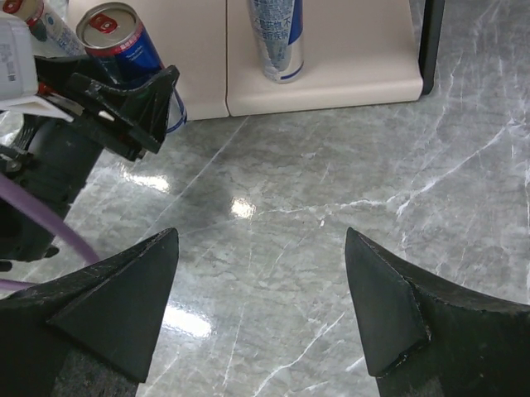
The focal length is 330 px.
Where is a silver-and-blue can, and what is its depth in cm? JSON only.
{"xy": [277, 20], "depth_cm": 29.4}
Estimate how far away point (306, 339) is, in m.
0.348
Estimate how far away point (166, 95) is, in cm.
30.3
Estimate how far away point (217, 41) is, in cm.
41.6
